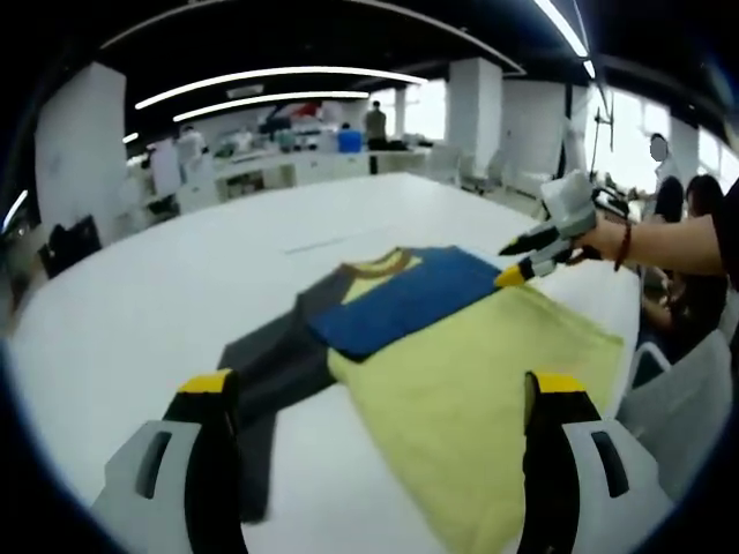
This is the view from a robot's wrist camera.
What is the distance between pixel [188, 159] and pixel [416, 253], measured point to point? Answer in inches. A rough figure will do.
Best guess: 87 in.
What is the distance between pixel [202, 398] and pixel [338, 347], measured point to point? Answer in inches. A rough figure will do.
Best guess: 8 in.
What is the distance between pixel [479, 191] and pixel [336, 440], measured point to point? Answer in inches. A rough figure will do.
Best guess: 146 in.
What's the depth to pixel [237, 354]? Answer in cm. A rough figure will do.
Roughly 25 cm.
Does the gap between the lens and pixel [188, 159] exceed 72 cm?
Yes
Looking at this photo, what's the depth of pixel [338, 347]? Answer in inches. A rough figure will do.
It's roughly 10 in from the lens.
